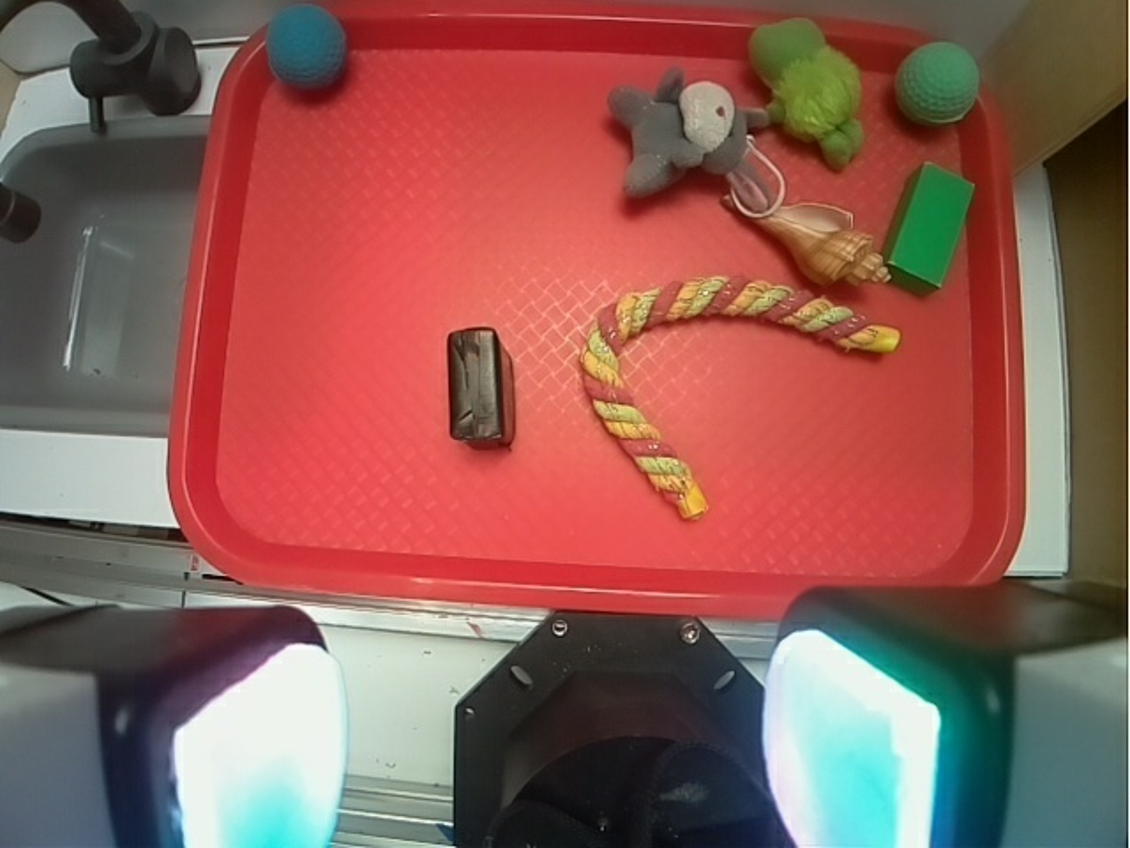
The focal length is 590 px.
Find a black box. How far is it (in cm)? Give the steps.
Position in the image: (479, 384)
Edges: (479, 327), (482, 447)
Size in pixels = sqrt((482 - 479)^2 + (447 - 327)^2) = 120 px
Real size ≈ 5.2 cm
Depth = focal length * real size / size in pixels = 590 * 5.2 / 120 = 25.6 cm
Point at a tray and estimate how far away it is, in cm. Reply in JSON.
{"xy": [318, 212], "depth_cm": 30.7}
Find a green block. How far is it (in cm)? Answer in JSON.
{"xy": [929, 227], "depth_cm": 27.9}
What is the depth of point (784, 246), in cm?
29.6
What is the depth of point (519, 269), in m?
0.30
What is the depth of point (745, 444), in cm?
28.8
